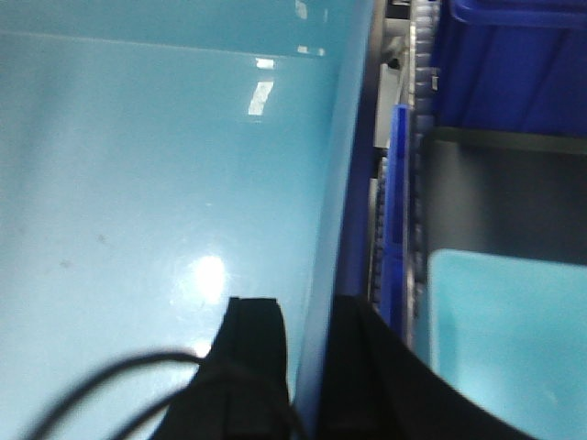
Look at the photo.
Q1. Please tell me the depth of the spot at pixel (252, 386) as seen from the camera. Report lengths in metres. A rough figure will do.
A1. Around 0.08 metres.

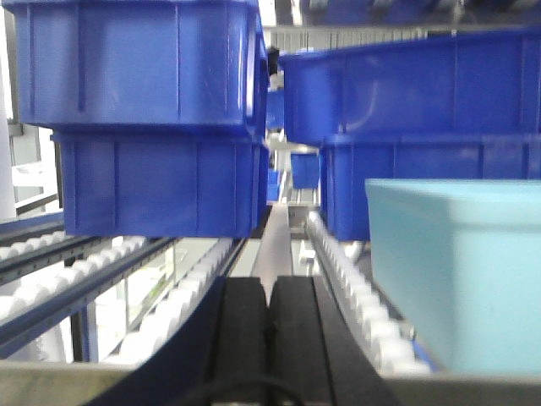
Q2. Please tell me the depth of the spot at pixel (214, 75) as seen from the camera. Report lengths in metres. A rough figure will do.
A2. Around 0.54 metres.

